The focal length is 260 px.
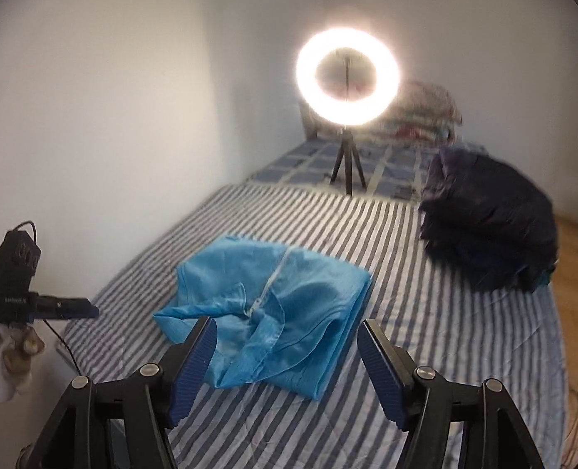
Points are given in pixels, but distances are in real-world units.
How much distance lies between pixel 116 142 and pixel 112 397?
25.71 inches

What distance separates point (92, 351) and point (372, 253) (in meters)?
0.56

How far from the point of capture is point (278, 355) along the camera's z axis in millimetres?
302

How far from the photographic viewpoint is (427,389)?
0.06 meters

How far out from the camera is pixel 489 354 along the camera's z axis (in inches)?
10.04

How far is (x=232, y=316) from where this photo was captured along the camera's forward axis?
366 mm

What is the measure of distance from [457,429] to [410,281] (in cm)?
25.2

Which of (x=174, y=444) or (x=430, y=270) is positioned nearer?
(x=174, y=444)

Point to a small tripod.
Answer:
[348,160]

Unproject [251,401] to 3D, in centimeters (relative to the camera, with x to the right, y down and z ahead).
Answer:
(-4.8, 21.4, 27.6)

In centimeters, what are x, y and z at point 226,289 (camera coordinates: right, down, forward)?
(-10.3, 9.0, 41.1)

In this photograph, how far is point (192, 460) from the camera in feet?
0.69

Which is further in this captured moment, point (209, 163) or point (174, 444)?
point (209, 163)

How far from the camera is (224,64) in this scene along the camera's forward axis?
0.76m

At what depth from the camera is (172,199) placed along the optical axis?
0.71 metres

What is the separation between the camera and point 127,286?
0.46 metres

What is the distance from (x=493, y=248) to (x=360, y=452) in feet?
1.26
